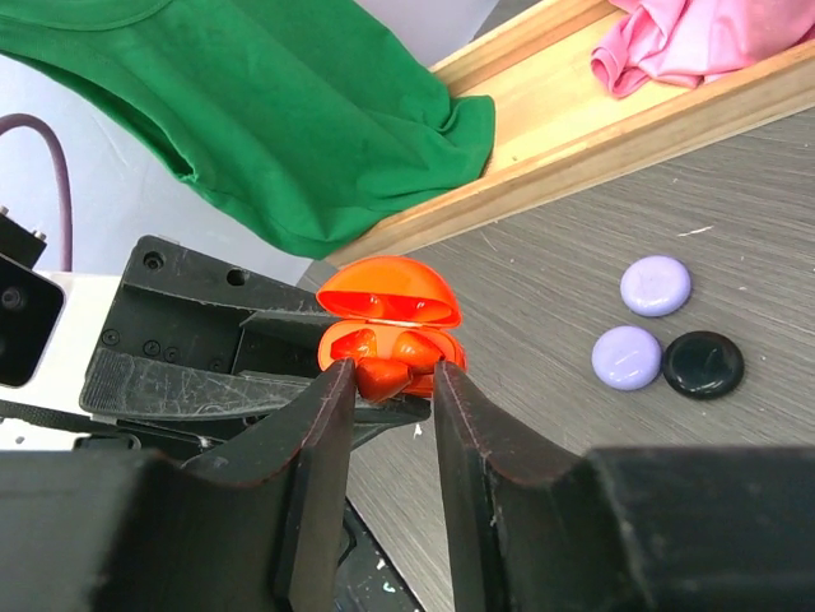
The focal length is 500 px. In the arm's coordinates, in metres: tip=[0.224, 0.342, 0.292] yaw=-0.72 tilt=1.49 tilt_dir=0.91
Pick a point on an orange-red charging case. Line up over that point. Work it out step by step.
Orange-red charging case: pixel (386, 296)
Spot straight below the gripper: (399, 375)
Gap right in the image ~ 0.006 m (measured parallel to the ground, though from here the point appears left of the landing spot)
Gap up in the image ~ 0.019 m
Image right, in the arm's axes = (cos(yaw), sin(yaw)) = (cos(-0.72), sin(-0.72)) = (0.752, -0.659)
Image up, in the arm's axes = (-sin(yaw), cos(yaw)) = (0.659, 0.752)
Move = gap right * image right + gap up * image up = 0.006 * (0.752, -0.659) + 0.019 * (0.659, 0.752) = (0.017, 0.010) m
Target = tip + move = (0.224, 0.342) + (0.017, 0.010) = (0.241, 0.352) m
Length of the move = sqrt(0.017**2 + 0.010**2) = 0.01972 m
Lined up before moving (within 0.02 m)? 0.01972 < 0.02, so yes
